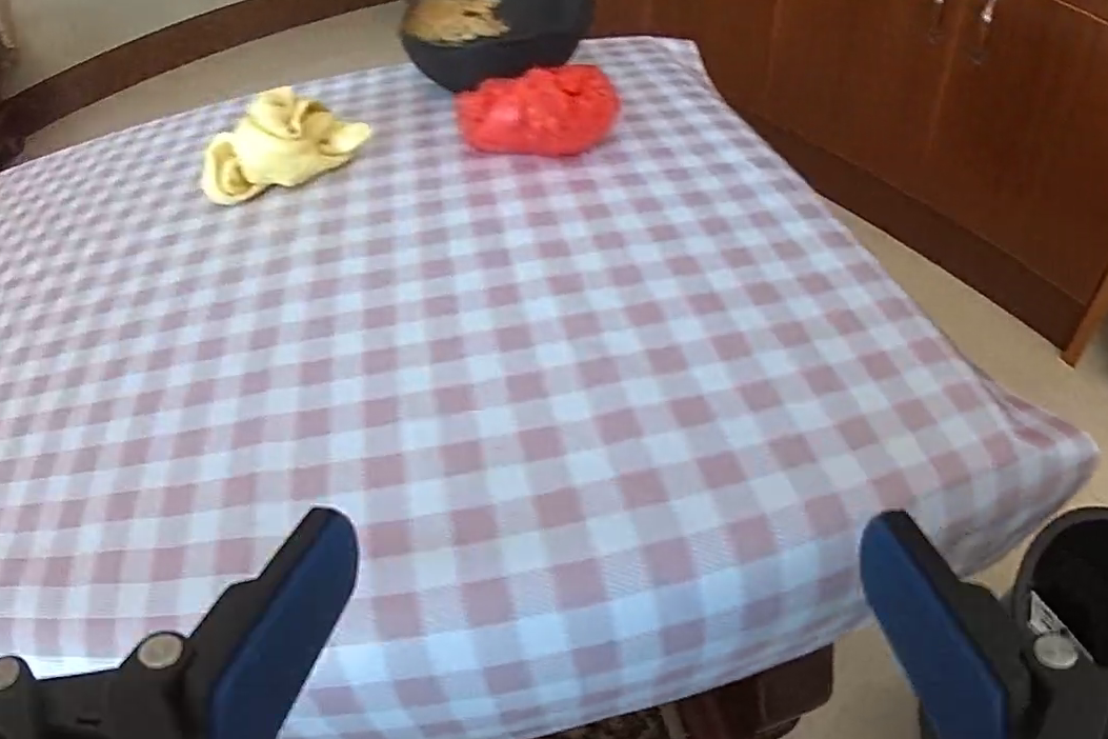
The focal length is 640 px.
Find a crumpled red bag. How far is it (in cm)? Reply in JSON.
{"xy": [539, 112], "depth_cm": 35.4}
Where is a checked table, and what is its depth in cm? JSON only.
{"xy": [452, 357], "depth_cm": 26.1}
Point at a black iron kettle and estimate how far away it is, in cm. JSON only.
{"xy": [500, 25], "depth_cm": 40.8}
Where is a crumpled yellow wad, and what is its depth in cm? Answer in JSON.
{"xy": [281, 143], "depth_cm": 34.0}
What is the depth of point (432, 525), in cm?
20.2
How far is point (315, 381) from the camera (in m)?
0.250
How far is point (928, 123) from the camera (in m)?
0.973
